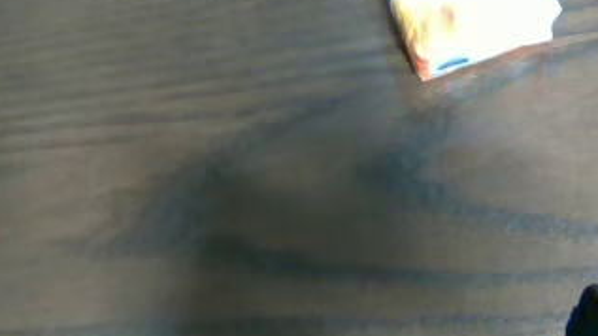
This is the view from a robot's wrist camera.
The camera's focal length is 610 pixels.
Find the depth of point x=498, y=110. Answer in cm. Digits only. 23.6
Estimate depth: point x=355, y=172. Answer in cm. Digits only. 23.6
Please tell me the depth of point x=112, y=295 as seen from the camera. Answer in cm. Digits only. 23.6
Point x=291, y=295 is how far from the camera? Answer in cm. Digits only. 22.8
How far into the scene is point x=29, y=168, counting from the camera? Answer in cm. Digits only. 25.3
what is distance of point x=478, y=74 to the camera
Answer in cm. Digits only. 24.0
